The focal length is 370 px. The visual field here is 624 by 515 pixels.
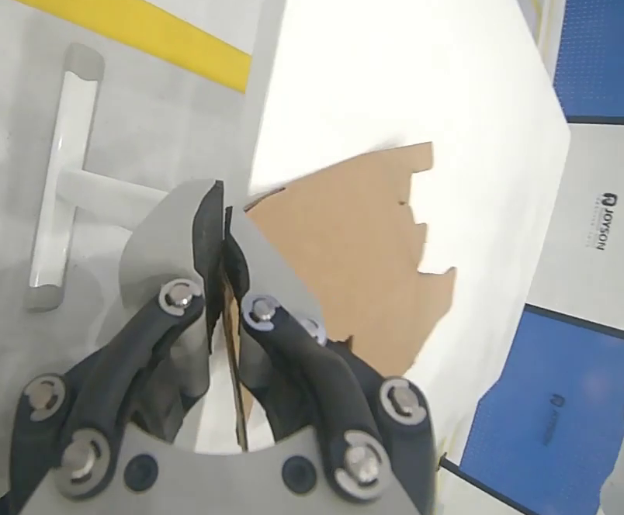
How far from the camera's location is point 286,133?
17.3 cm

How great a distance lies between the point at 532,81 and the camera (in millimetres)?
530

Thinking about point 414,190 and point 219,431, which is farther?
point 414,190

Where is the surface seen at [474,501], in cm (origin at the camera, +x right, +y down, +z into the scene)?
(134.1, 203.3, 358.8)

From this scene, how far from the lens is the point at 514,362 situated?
342.0 cm

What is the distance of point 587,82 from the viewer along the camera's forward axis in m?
3.01

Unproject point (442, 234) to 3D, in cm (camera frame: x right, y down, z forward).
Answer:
(12.2, -2.3, 39.0)

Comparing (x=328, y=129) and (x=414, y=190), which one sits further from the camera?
(x=414, y=190)

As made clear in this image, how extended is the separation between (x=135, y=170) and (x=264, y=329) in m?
0.75

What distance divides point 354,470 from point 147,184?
80.0cm

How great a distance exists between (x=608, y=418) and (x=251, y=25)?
348.3cm

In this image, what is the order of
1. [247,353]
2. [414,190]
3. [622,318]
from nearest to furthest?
[247,353], [414,190], [622,318]

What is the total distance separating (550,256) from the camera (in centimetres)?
321.3

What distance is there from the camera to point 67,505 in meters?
0.05

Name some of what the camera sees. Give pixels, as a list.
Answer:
- carton (363,246)

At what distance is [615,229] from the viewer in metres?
2.96

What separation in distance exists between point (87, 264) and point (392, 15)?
0.70 metres

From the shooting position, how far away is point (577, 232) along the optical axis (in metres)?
3.11
